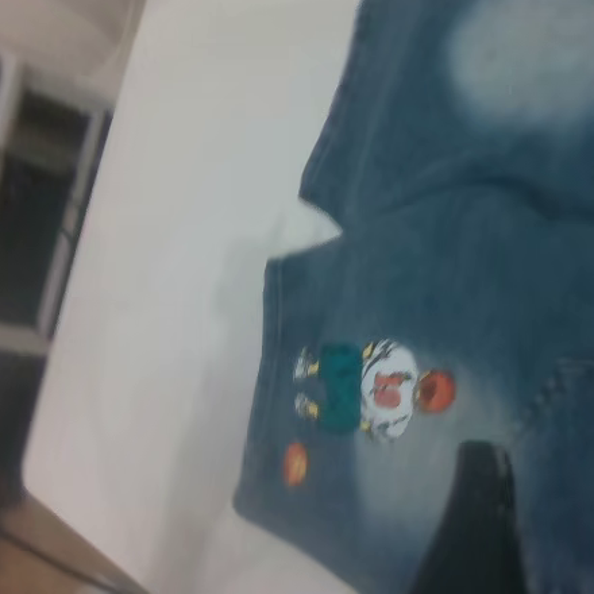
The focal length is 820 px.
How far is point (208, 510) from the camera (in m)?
0.638
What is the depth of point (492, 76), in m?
0.488
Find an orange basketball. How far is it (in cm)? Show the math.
Pixel: (297, 455)
Edge pixels: (295, 443), (295, 485)
Span in pixels = 485 - 443 = 42 px
Physical span ≈ 2.8 cm
Depth = focal length × physical span / span in pixels = 820 × 2.8 / 42 = 54.7 cm
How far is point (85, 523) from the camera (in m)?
0.766
